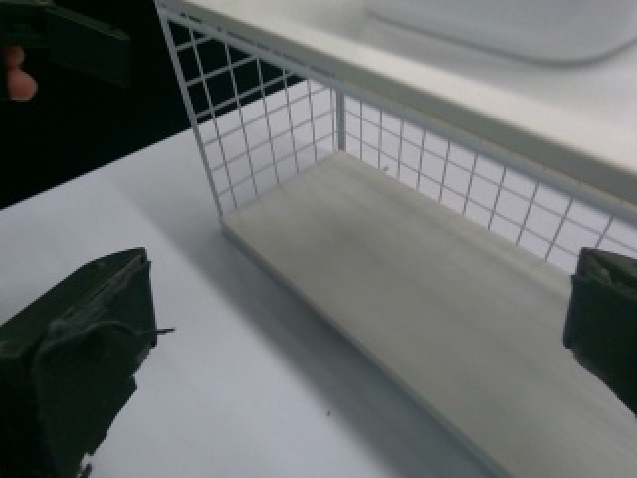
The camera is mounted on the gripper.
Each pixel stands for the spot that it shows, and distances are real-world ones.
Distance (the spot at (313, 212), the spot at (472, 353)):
18.1cm
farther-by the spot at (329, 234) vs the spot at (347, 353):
6.3cm
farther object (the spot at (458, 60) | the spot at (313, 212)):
the spot at (313, 212)
